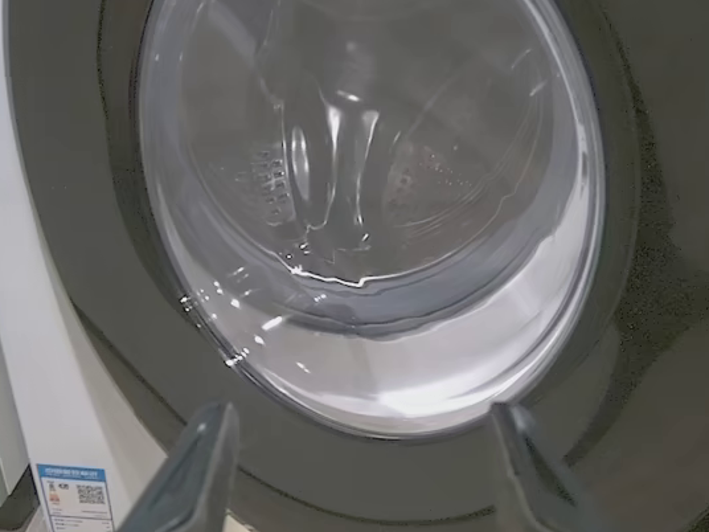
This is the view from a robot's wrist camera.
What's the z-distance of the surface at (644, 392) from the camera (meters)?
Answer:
0.248 m
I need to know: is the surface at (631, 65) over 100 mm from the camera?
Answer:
Yes
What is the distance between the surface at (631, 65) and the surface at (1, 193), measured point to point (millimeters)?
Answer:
447 mm
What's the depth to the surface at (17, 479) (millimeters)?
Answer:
650 mm
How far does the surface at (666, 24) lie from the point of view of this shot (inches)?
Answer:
8.2 in
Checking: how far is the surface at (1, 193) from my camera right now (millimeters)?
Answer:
491 mm
